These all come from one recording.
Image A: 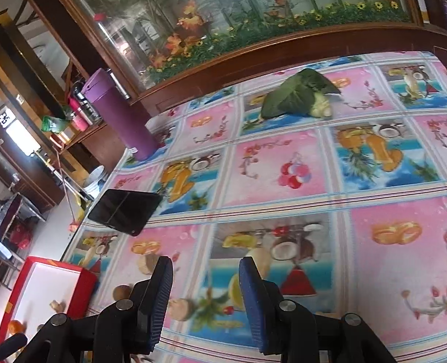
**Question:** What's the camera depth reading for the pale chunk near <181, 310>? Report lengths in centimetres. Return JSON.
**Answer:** {"value_cm": 17.6}

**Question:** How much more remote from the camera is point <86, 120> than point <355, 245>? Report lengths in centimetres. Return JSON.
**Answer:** {"value_cm": 135.6}

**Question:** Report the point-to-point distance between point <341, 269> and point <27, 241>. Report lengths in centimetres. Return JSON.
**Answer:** {"value_cm": 426.8}

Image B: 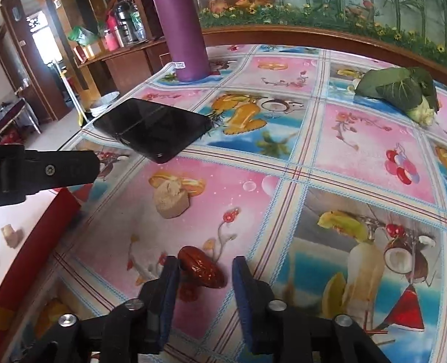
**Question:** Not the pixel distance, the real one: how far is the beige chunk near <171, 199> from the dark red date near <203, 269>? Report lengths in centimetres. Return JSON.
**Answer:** {"value_cm": 6.5}

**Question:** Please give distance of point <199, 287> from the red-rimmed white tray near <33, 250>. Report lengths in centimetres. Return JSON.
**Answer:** {"value_cm": 14.0}

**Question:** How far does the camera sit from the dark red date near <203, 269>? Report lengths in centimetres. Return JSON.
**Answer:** {"value_cm": 11.8}

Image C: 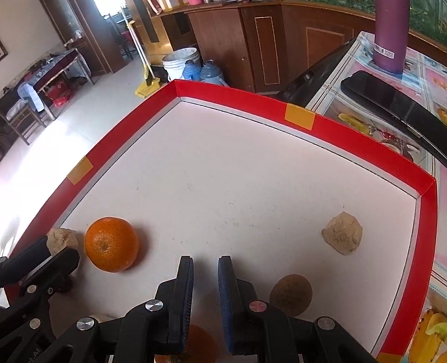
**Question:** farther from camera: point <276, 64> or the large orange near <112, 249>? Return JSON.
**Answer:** {"value": "point <276, 64>"}

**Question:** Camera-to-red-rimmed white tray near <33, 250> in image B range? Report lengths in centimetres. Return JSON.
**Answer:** {"value_cm": 12.7}

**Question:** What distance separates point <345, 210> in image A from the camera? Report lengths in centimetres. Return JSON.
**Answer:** {"value_cm": 19.4}

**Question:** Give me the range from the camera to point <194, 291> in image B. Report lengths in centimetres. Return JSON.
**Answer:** {"value_cm": 11.8}

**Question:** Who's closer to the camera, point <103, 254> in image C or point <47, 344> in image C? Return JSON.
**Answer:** {"value": "point <47, 344> in image C"}

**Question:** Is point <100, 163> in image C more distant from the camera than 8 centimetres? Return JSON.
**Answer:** {"value": true}

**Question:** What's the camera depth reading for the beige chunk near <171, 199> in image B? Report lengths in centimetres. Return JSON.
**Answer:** {"value_cm": 16.5}

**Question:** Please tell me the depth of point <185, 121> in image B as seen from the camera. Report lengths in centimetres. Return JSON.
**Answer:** {"value_cm": 23.6}

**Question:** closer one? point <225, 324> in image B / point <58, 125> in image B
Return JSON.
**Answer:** {"value": "point <225, 324> in image B"}

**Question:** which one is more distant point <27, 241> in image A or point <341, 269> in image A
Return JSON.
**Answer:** {"value": "point <27, 241> in image A"}

